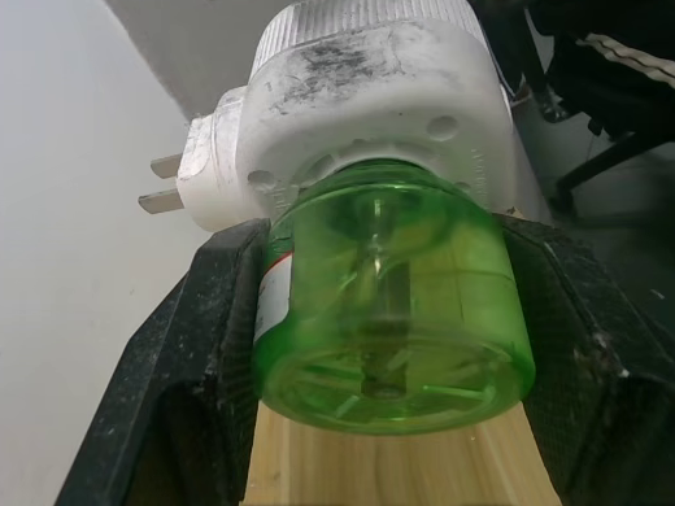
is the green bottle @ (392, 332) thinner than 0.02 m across Nope.
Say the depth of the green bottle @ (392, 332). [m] 0.063
